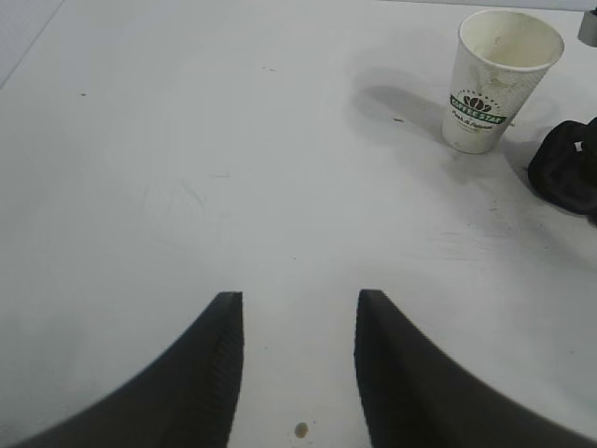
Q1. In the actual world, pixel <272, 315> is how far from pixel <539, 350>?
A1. It comes to 20.6 centimeters.

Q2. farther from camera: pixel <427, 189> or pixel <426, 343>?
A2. Pixel <427, 189> is further.

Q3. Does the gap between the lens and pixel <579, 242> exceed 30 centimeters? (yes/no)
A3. yes

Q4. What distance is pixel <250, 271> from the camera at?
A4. Depth: 40.3 centimeters.

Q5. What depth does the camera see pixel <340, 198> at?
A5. Roughly 44.9 centimeters from the viewpoint.

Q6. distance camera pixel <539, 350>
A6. I'd say 37.0 centimeters.

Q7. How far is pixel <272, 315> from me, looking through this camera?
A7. Looks like 38.2 centimeters.

